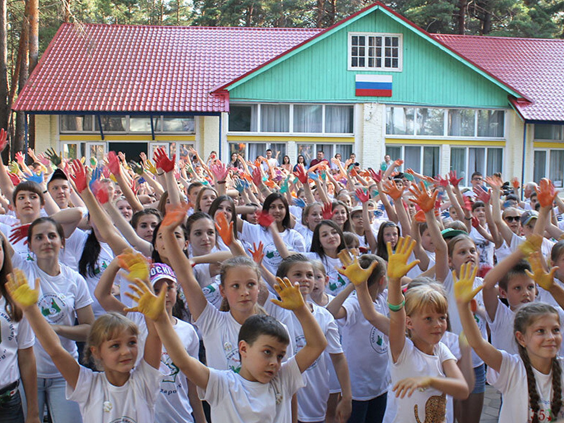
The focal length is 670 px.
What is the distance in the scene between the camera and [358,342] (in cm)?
430

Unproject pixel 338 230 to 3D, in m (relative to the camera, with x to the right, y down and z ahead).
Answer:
(0.43, 0.14, 5.11)

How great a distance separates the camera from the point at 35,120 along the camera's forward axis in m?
22.2

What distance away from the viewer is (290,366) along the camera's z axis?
10.1 ft

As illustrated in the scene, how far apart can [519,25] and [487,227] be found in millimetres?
28481

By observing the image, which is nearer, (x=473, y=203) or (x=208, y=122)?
(x=473, y=203)

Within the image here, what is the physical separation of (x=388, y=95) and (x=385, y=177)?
14.8m

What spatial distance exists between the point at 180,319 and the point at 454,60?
71.1 ft

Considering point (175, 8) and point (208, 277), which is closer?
point (208, 277)

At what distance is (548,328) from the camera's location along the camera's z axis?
3120 millimetres

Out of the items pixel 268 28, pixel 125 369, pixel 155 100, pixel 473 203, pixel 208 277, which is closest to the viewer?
pixel 125 369

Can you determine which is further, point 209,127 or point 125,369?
point 209,127

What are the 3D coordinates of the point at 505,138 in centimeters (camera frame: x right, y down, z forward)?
(811, -266, 2441)

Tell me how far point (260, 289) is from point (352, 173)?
735 cm

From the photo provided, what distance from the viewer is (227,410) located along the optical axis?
2.97 metres

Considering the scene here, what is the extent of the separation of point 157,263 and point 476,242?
3.49 m

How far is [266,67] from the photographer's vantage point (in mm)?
22706

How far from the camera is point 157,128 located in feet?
75.0

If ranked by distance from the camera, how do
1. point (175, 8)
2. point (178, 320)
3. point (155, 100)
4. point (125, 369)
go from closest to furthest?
1. point (125, 369)
2. point (178, 320)
3. point (155, 100)
4. point (175, 8)

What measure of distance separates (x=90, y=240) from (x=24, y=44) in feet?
68.9

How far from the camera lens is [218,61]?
2448cm

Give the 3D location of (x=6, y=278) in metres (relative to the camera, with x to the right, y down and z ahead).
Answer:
(-1.43, 0.35, 3.48)

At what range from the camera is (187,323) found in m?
3.82
